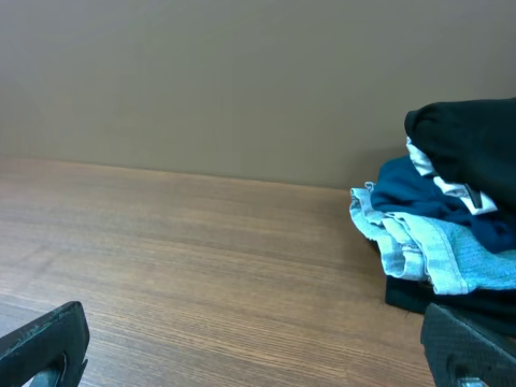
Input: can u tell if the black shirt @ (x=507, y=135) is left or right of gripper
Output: Right.
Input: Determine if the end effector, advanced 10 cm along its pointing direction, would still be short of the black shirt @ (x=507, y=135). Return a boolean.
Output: True
